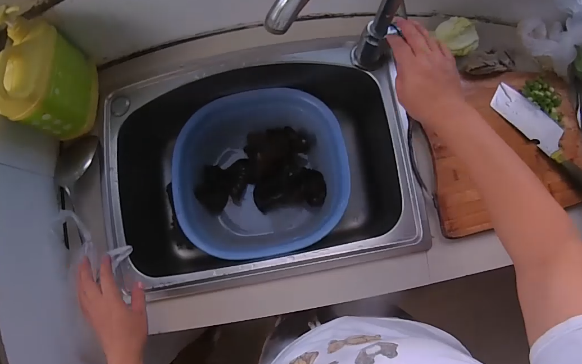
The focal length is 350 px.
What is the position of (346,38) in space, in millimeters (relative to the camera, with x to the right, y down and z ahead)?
(87, -261, 577)

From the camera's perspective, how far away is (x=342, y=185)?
60.1cm

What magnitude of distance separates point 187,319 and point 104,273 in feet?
0.50

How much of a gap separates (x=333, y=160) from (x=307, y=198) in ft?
0.34

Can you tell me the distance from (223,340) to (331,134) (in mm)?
916

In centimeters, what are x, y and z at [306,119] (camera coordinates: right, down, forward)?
(2.9, -12.7, 69.4)

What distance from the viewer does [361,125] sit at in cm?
71.5

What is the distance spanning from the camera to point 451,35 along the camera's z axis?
514 millimetres

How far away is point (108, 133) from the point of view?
0.56 m

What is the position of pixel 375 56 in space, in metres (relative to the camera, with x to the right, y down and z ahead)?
(0.132, -0.216, 0.546)

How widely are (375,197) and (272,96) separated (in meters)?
0.29

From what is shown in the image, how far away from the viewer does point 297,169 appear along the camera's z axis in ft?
2.34

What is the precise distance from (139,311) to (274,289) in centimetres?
20.5

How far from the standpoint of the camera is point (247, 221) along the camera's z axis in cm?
68.8

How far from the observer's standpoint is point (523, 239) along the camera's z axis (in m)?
0.29

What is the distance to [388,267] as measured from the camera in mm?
505

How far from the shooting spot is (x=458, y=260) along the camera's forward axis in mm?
497
